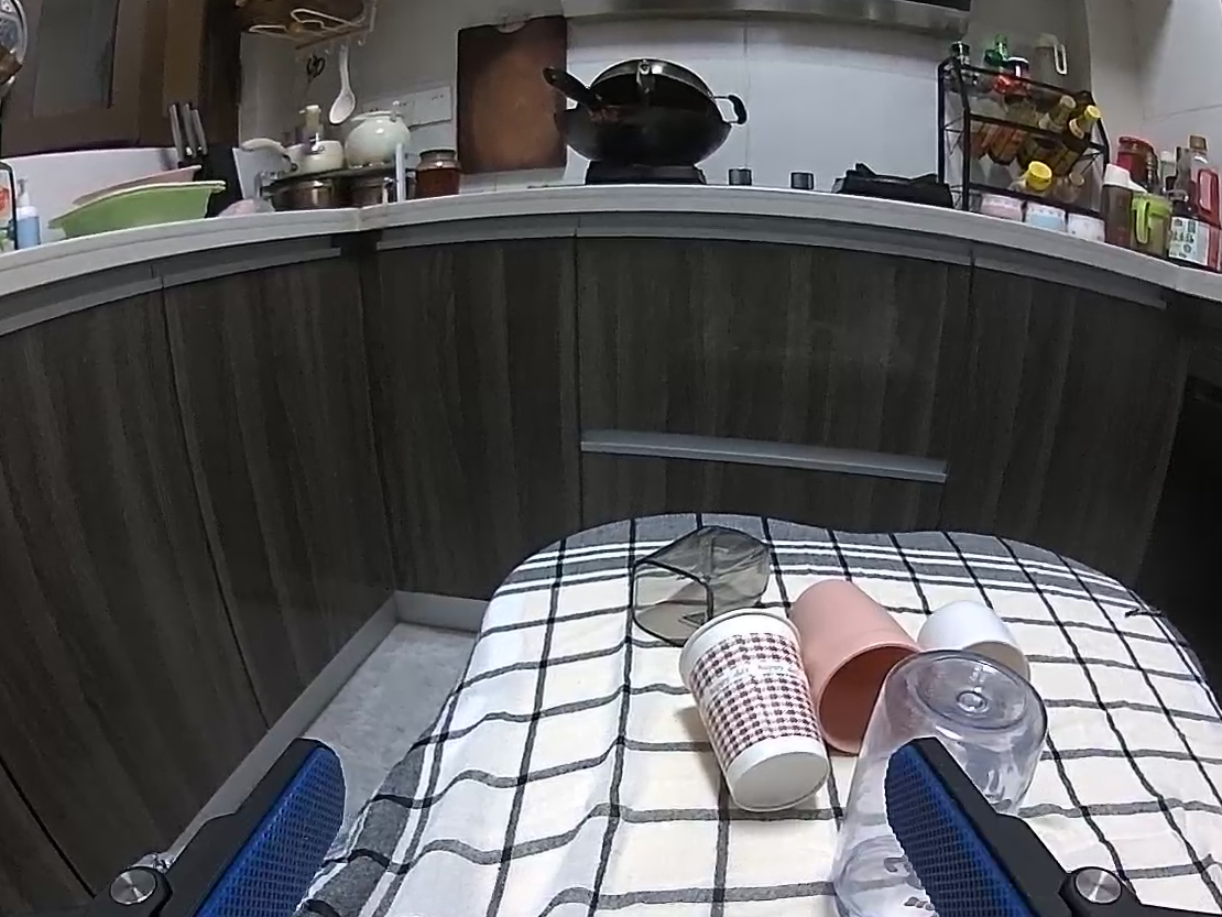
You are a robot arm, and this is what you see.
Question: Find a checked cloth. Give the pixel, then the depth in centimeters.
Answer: column 601, row 908, 27.5 centimetres

